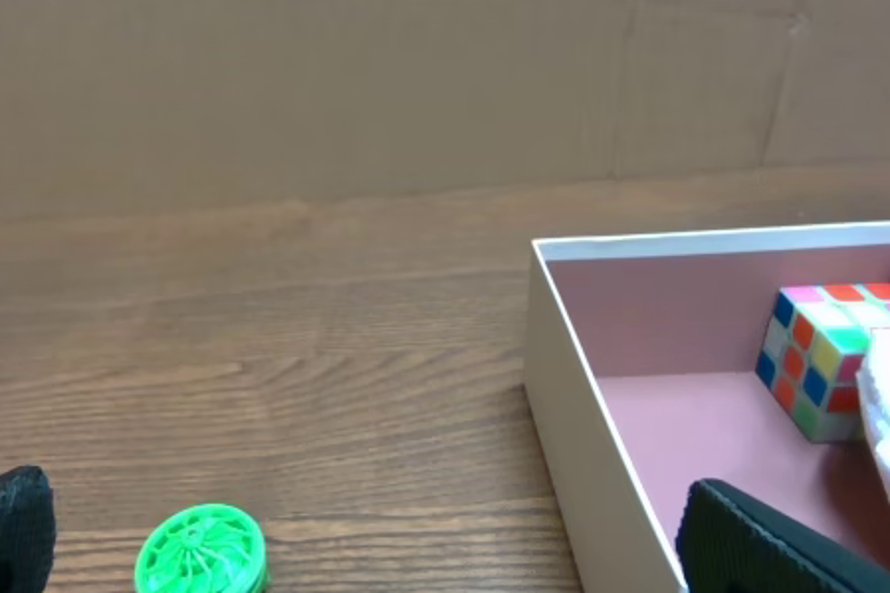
Question: How do I reposition the tool tip sideways and up or down so it's aimed at the green disc?
Answer: 6.5 centimetres to the left and 13.7 centimetres down.

Question: depth of the puzzle cube
Answer: Approx. 30.5 centimetres.

Question: if the hand moves 20 centimetres straight ahead, does it still fall short of the green disc
Yes or no?
Answer: No.

Question: How far sideways must you move the gripper to be aligned with the puzzle cube?
Answer: 22.0 centimetres to the right.

